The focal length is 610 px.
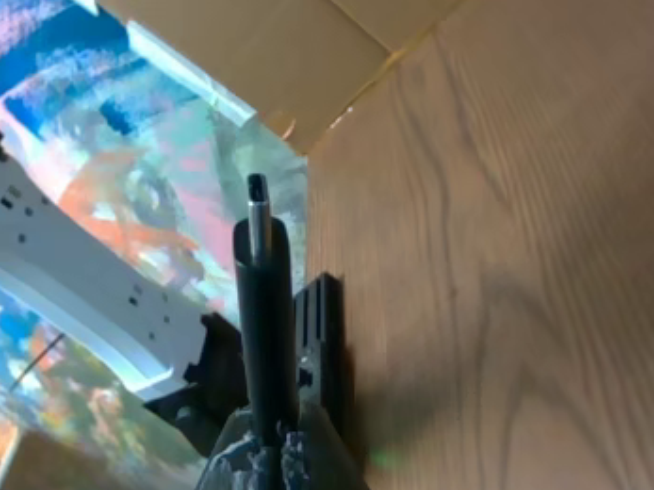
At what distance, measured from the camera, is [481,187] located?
574 millimetres

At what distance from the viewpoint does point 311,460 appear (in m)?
0.078

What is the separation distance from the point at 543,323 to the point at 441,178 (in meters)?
0.234

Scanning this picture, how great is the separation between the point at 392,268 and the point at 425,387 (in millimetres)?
154

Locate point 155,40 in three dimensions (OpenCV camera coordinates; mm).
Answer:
(-250, -299, 865)

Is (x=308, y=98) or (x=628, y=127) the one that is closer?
(x=628, y=127)

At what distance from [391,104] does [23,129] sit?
0.598m

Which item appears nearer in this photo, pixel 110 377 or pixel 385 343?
pixel 385 343

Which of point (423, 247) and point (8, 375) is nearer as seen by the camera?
point (423, 247)

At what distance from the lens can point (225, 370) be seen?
0.463m

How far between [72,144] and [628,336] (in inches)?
34.52

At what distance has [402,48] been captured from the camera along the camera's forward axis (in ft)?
2.885

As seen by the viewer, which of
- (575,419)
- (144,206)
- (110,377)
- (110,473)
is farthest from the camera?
(110,473)

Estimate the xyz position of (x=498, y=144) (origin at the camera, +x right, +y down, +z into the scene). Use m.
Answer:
(0.158, -0.094, 0.590)

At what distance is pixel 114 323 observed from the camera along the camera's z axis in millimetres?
410

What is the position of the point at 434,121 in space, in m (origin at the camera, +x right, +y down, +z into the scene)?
(0.120, -0.141, 0.711)

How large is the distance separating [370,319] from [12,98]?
27.66 inches

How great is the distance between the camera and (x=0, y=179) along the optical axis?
365 millimetres

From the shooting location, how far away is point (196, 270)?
115.5 cm

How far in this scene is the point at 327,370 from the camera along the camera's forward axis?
564 millimetres

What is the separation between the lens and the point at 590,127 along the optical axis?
50.4 cm

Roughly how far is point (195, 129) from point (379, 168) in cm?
36.2

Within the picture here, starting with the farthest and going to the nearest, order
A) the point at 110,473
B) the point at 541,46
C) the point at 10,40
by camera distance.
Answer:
the point at 110,473 > the point at 10,40 > the point at 541,46
